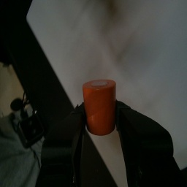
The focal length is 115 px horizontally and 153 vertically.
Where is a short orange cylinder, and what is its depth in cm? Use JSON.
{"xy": [99, 106], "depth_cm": 10.0}
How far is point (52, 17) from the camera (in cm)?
23.2
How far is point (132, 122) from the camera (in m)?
0.09
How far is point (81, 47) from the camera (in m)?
0.21
